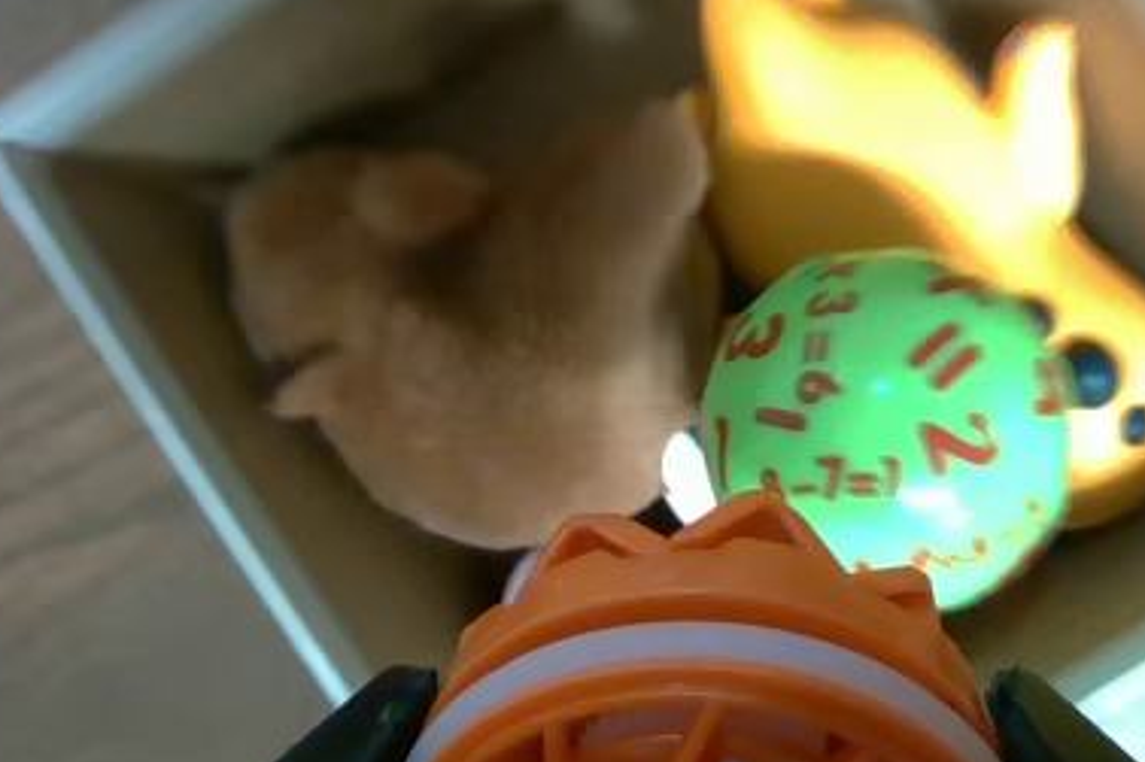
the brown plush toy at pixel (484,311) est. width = 86 millimeters
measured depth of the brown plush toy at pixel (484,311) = 187 millimeters
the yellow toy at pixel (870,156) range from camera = 200 millimeters
